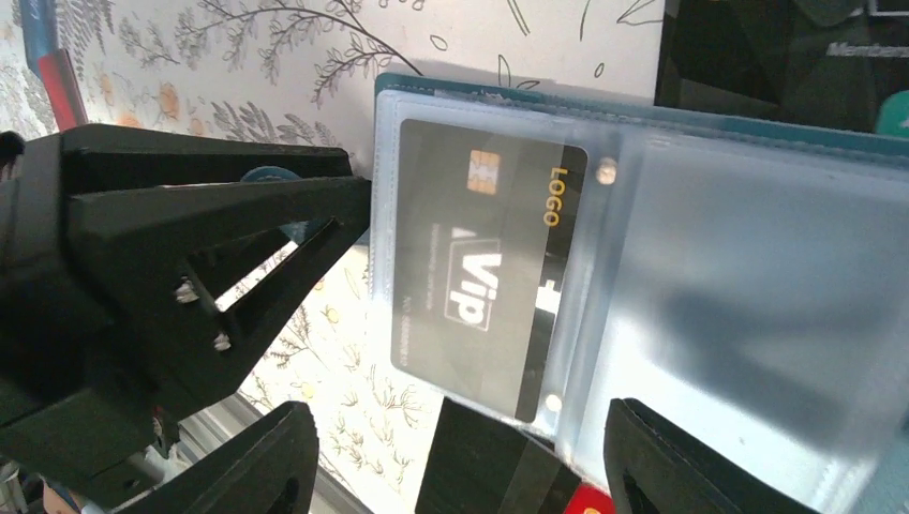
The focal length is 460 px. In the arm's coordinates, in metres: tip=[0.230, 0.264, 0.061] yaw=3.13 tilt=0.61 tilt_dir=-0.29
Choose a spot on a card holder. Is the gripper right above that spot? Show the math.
Card holder: at (724, 300)
Spot straight below the gripper: (552, 345)
Error right in the image: about 0.040 m
Error up in the image: about 0.022 m
Image right, in the arm's axes = (cos(yaw), sin(yaw)) = (cos(3.13), sin(3.13)) = (-1.000, 0.012)
Image up, in the arm's axes = (-sin(yaw), cos(yaw)) = (-0.012, -1.000)
Move = error right * image right + error up * image up = 0.040 * (-1.000, 0.012) + 0.022 * (-0.012, -1.000) = (-0.040, -0.022) m
Goal = tip + move = (0.230, 0.264) + (-0.040, -0.022) = (0.190, 0.242) m
Length of the move = sqrt((-0.040)^2 + (-0.022)^2) = 0.046 m
Lined up (within 0.02 m)? 0.046 >= 0.02, so no
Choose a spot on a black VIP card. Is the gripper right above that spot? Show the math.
Black VIP card: at (490, 184)
Spot straight below the gripper: (552, 345)
Error right in the image: about -0.018 m
Error up in the image: about 0.044 m
Image right, in the arm's axes = (cos(yaw), sin(yaw)) = (cos(3.13), sin(3.13)) = (-1.000, 0.012)
Image up, in the arm's axes = (-sin(yaw), cos(yaw)) = (-0.012, -1.000)
Move = error right * image right + error up * image up = -0.018 * (-1.000, 0.012) + 0.044 * (-0.012, -1.000) = (0.017, -0.044) m
Goal = tip + move = (0.230, 0.264) + (0.017, -0.044) = (0.247, 0.220) m
Length of the move = sqrt(0.017^2 + (-0.044)^2) = 0.047 m
Lined up (within 0.02 m)? 0.047 >= 0.02, so no
